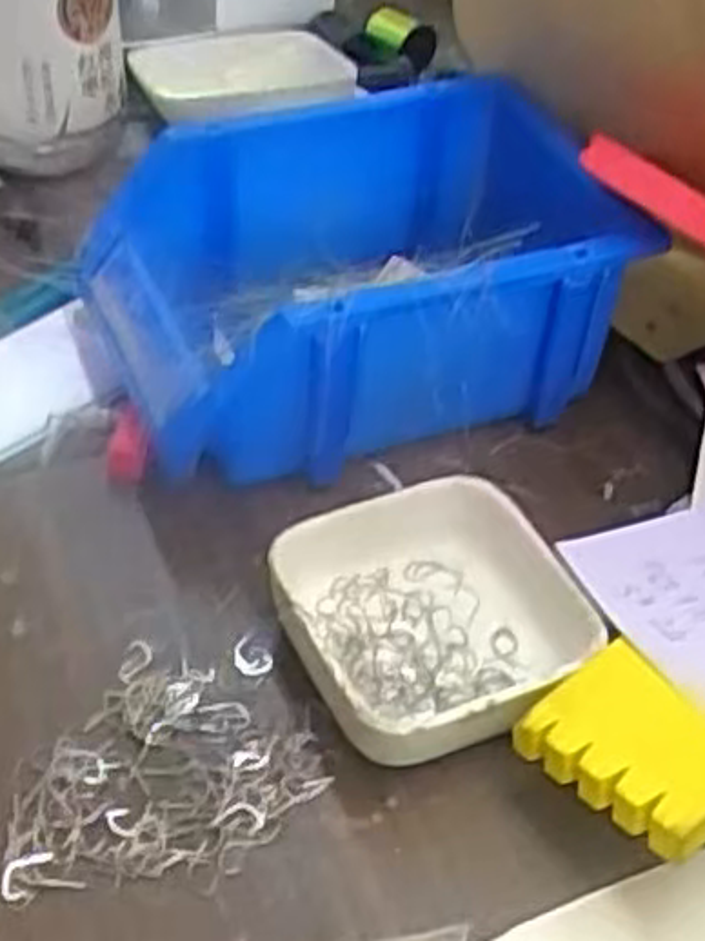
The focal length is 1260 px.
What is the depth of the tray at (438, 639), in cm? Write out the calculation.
Opposite edges: (373, 498), (503, 734)
Physical size: about 8.1 cm
Size in the image = sqrt((503 - 373)^2 + (734 - 498)^2) = 269 px
Distance = focal length * physical size / size in the image = 1260 * 8.1 / 269 = 37.9 cm
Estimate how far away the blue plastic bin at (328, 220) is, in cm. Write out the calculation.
Opposite edges: (100, 339), (669, 238)
Physical size: about 20.6 cm
Size in the image = sqrt((669 - 100)^2 + (339 - 238)^2) = 578 px
Distance = focal length * physical size / size in the image = 1260 * 20.6 / 578 = 44.9 cm
